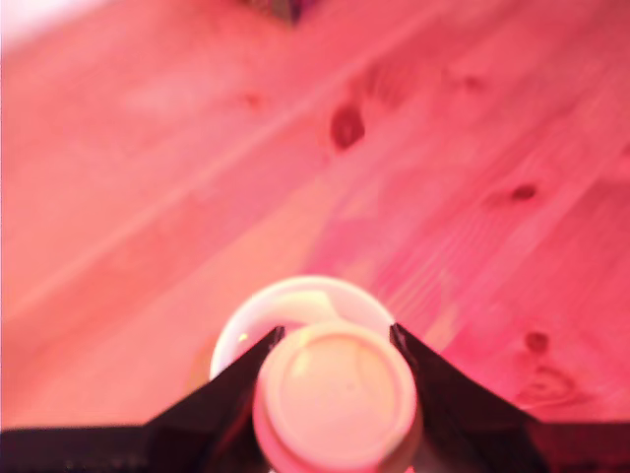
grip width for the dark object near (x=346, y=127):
2.8 cm.
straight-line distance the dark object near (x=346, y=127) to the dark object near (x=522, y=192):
13.3 cm.
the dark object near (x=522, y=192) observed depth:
31.5 cm.
